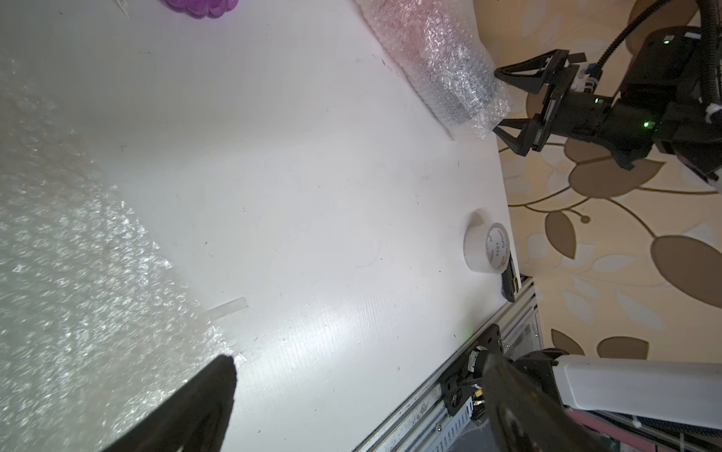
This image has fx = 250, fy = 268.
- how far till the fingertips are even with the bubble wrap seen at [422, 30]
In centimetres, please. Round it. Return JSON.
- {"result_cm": 40}
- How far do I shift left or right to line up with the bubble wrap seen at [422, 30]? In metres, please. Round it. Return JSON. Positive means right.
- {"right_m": 0.09}
